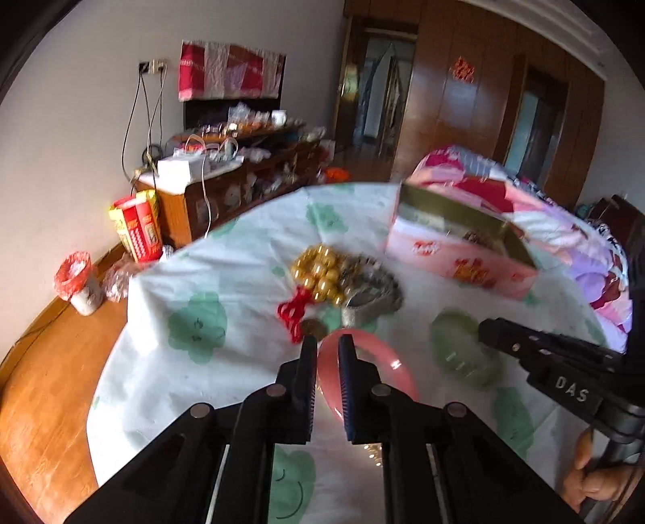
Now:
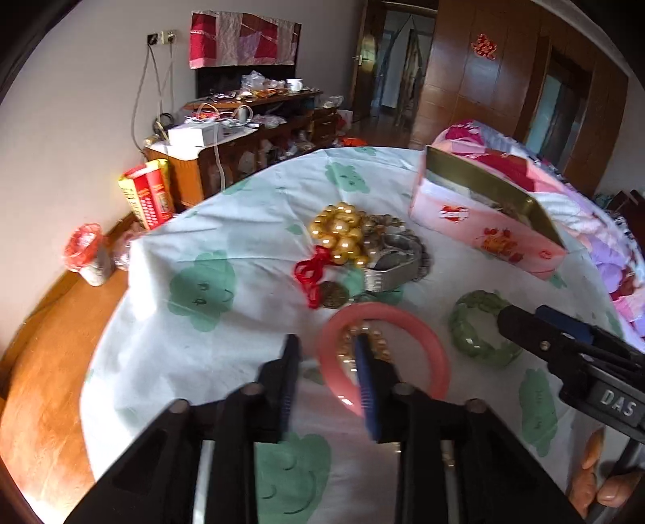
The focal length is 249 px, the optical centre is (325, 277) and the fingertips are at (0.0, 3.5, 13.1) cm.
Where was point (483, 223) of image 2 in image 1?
[454, 254]
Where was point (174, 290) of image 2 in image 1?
[172, 328]
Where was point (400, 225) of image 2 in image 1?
[374, 264]
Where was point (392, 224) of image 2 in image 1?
[366, 263]
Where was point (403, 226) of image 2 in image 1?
[377, 264]
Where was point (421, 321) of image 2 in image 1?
[395, 349]
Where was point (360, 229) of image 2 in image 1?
[336, 270]
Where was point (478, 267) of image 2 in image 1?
[451, 295]
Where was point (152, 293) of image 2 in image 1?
[153, 329]
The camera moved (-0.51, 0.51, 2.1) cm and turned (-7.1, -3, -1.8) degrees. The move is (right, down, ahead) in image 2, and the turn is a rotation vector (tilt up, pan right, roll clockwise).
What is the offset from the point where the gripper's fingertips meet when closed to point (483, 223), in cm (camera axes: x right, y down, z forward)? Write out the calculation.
In image 1: (454, 254)
Lens distortion: too large to triangulate
Estimated depth ≈ 20.6 cm
Right of the camera ≈ 15.7 cm
Down from the camera ≈ -5.4 cm
From the fingertips = (right, down, depth) - fingertips = (15.7, -5.4, 20.6) - (0.0, 3.5, 13.1) = (15.7, -8.9, 7.5) cm
Would closing now pinch that exact spot? no
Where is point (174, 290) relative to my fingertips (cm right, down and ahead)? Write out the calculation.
In image 1: (172, 328)
Lens distortion: too large to triangulate
Estimated depth ≈ 13.1 cm
Right of the camera ≈ -9.2 cm
Down from the camera ≈ 0.8 cm
From the fingertips = (right, down, depth) - fingertips = (-9.2, 0.8, 13.1) - (0.0, 3.5, 13.1) = (-9.2, -2.7, 0.0) cm
Would closing now pinch that exact spot? no
